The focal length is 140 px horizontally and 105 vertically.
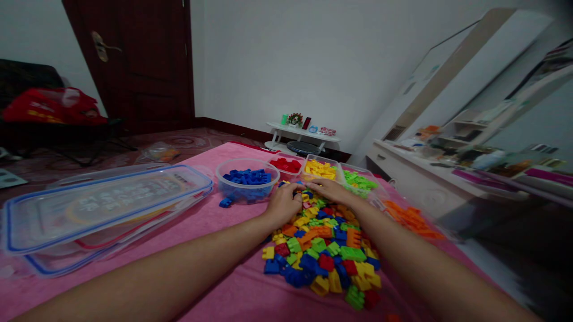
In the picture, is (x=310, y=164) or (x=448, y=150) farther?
(x=448, y=150)

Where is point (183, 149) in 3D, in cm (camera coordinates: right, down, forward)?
(-129.3, -18.0, 177.5)

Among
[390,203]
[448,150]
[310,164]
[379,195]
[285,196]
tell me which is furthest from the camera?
[448,150]

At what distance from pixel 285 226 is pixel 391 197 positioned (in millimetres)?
472

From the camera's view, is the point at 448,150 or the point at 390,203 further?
the point at 448,150

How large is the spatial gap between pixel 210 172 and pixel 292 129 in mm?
1682

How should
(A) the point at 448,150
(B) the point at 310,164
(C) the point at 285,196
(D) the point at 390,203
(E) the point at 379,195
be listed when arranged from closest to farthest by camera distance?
(C) the point at 285,196 < (D) the point at 390,203 < (E) the point at 379,195 < (B) the point at 310,164 < (A) the point at 448,150

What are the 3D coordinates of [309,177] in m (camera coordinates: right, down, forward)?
(0.092, 0.082, 0.489)

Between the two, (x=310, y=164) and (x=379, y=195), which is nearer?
(x=379, y=195)

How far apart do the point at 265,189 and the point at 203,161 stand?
0.26 meters

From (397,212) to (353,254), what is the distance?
0.21 meters

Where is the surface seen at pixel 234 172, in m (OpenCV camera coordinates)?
(-0.141, 0.048, 0.391)

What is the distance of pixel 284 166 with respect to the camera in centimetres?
48.1

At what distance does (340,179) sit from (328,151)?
1.57m

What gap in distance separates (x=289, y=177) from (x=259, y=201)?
0.14 metres

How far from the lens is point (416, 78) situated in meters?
1.18

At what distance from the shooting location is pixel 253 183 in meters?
0.37

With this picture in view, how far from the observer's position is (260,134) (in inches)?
90.57

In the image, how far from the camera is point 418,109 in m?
1.13

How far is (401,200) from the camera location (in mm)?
515

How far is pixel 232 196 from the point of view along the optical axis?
32.4 centimetres

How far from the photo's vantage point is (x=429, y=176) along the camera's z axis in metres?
0.61

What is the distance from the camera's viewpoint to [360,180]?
1.720 ft
